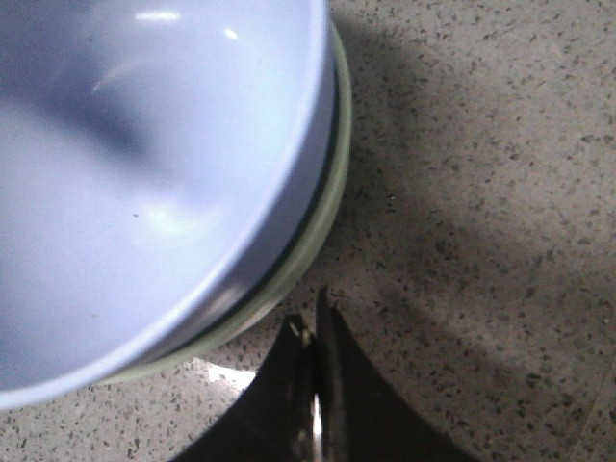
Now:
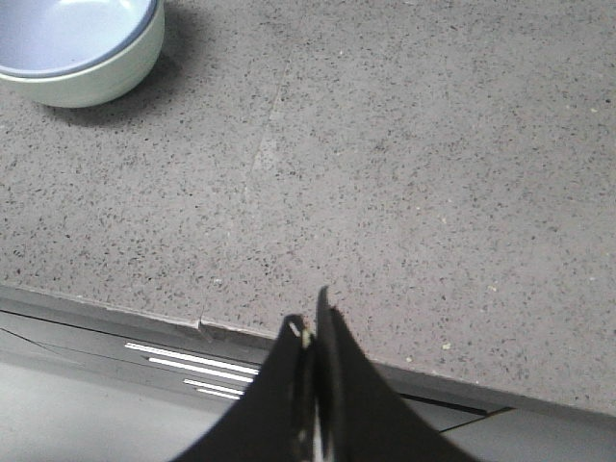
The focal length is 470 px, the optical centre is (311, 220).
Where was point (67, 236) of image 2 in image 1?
out of view
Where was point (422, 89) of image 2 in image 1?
out of view
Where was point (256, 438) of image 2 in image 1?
on the gripper
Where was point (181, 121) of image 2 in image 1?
hidden
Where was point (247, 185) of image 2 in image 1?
out of view
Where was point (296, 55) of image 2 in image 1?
out of view
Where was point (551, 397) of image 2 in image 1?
out of view
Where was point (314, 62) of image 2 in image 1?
out of view
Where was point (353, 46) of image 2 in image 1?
out of view
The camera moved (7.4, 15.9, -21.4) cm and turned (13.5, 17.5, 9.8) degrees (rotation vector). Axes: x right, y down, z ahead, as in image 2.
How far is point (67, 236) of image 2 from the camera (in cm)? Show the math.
In image 1: out of view, so can't triangulate
Depth by eye ~ 29.9 cm
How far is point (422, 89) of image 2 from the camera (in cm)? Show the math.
In image 1: out of view, so can't triangulate
Depth by eye ~ 34.1 cm
